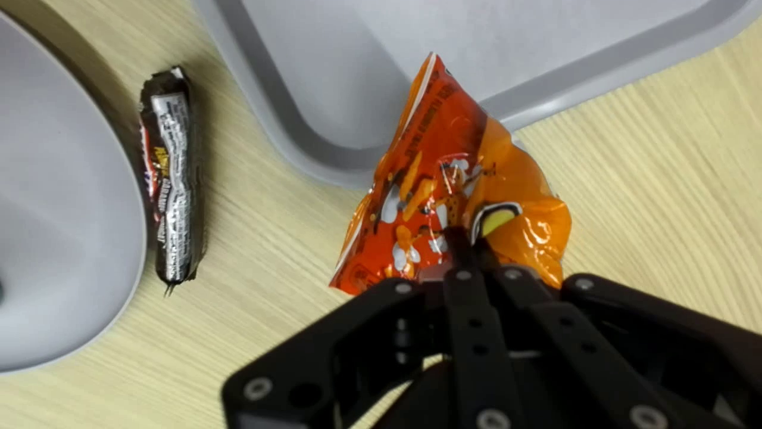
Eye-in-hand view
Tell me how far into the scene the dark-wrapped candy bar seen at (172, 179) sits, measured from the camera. 24.4cm
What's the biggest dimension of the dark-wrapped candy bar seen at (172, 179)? 12.5cm
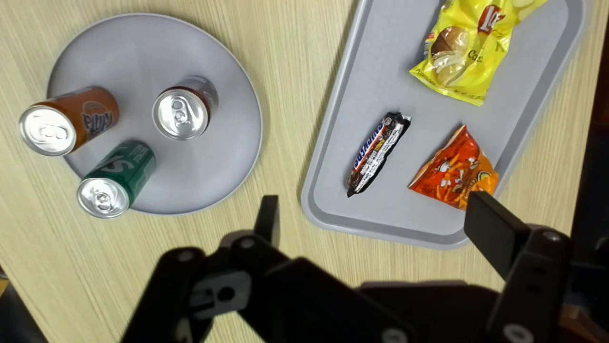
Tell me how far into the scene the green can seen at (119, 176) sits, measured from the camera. 38.1cm
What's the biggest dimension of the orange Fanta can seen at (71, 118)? 10.7cm
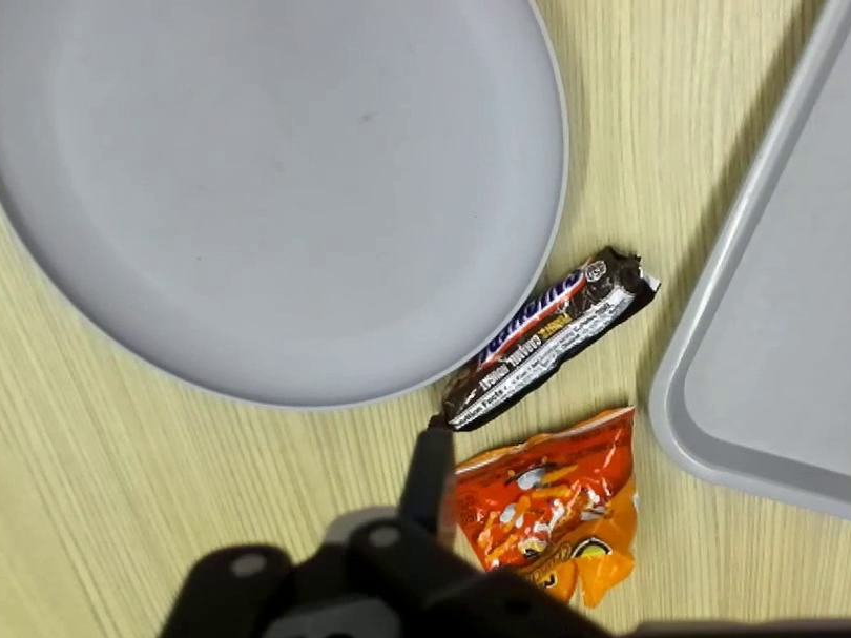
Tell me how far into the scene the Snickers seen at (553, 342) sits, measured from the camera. 37.9cm
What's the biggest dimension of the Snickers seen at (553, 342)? 12.5cm
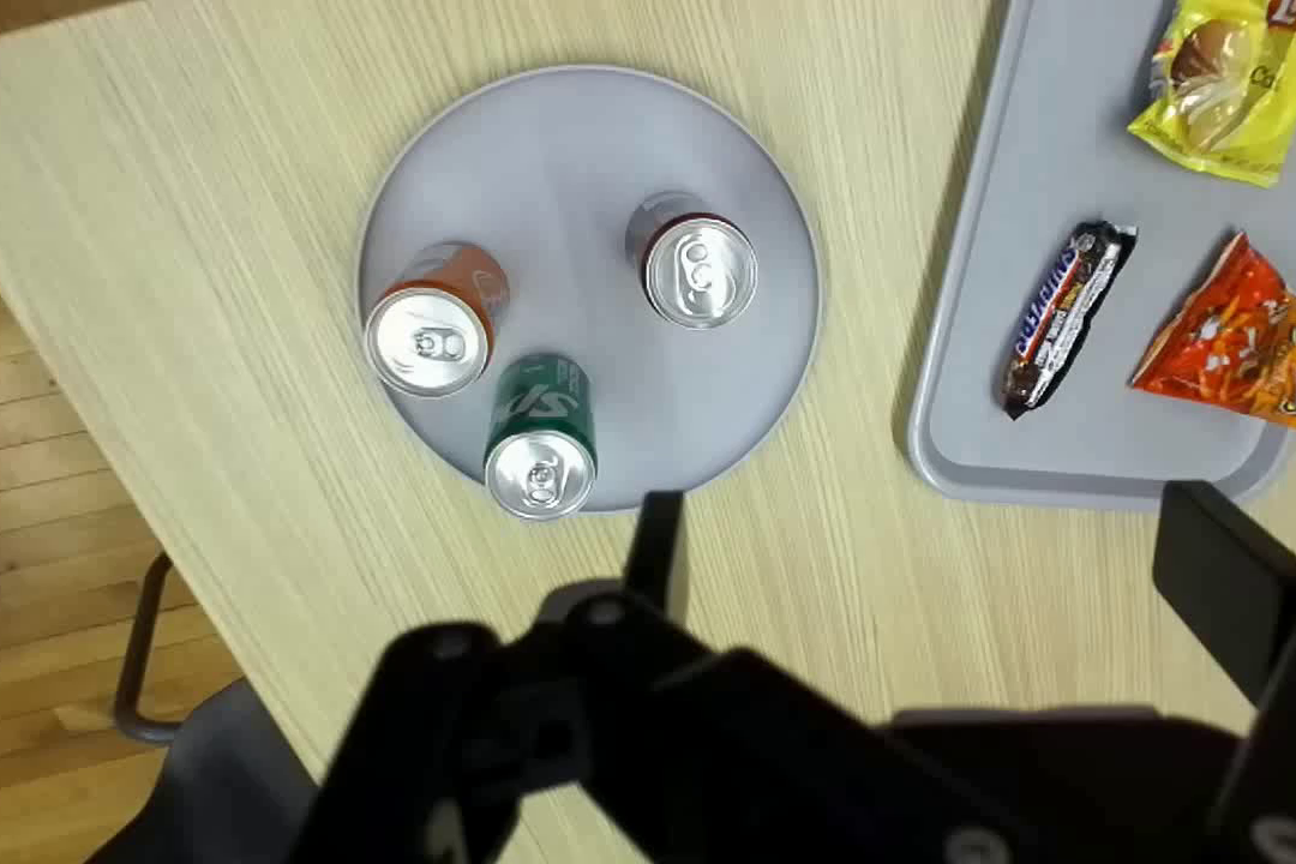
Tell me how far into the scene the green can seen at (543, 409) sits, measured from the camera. 44.8cm
